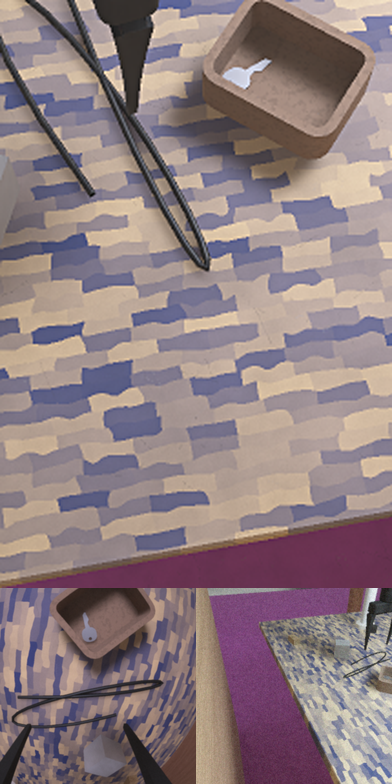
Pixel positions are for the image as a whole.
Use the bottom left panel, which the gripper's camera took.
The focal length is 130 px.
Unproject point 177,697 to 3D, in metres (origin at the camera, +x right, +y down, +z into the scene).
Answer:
(0.154, 0.024, 0.217)

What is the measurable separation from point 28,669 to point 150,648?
0.176 metres

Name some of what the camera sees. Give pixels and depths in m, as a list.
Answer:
- cube (103, 757): 0.174 m
- block (131, 782): 0.287 m
- tray (103, 610): 0.141 m
- key (88, 631): 0.146 m

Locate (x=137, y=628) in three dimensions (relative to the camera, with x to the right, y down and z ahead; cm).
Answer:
(4.3, -6.0, 12.4)

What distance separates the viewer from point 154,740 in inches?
10.00

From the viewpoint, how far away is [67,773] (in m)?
0.263

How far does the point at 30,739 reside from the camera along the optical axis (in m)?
0.205

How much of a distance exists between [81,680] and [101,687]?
0.095ft

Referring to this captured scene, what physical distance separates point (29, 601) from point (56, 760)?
0.966 feet

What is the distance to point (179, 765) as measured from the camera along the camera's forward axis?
17.43 inches

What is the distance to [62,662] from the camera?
161 millimetres

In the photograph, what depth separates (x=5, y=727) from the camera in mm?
188

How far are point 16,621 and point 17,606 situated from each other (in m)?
0.021

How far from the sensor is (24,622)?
0.132m

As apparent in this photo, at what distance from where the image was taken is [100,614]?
142 millimetres
